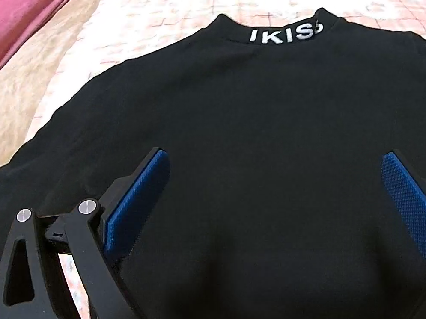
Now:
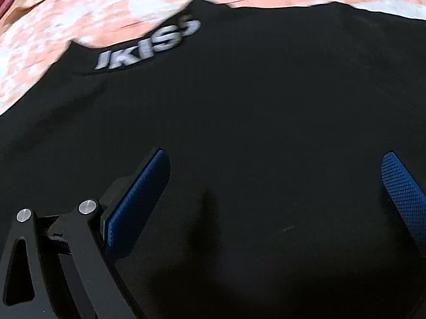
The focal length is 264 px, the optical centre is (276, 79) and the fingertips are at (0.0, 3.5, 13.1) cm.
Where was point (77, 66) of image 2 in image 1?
[230, 34]
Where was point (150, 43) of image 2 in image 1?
[293, 32]
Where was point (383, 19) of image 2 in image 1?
out of view
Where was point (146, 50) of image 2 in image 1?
[289, 36]
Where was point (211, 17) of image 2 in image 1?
[331, 25]
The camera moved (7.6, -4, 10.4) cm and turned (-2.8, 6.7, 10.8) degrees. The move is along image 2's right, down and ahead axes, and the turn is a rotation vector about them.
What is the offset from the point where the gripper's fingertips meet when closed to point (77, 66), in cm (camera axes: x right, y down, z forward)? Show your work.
Match in image 1: (230, 34)
Lens distortion: too large to triangulate
Depth ≈ 18.1 cm
Right of the camera ≈ -17.3 cm
Down from the camera ≈ -1.1 cm
Offset = (right, down, depth) - fingertips = (-17.3, -1.1, 18.1) - (0.0, 3.5, 13.1) = (-17.3, -4.6, 5.0) cm
Between the fingers? no
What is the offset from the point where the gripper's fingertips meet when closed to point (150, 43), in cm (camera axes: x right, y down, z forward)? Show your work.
Match in image 1: (293, 32)
Lens distortion: too large to triangulate
Depth ≈ 19.8 cm
Right of the camera ≈ -10.3 cm
Down from the camera ≈ -3.0 cm
Offset = (right, down, depth) - fingertips = (-10.3, -3.0, 19.8) - (0.0, 3.5, 13.1) = (-10.3, -6.5, 6.7) cm
Between the fingers? no
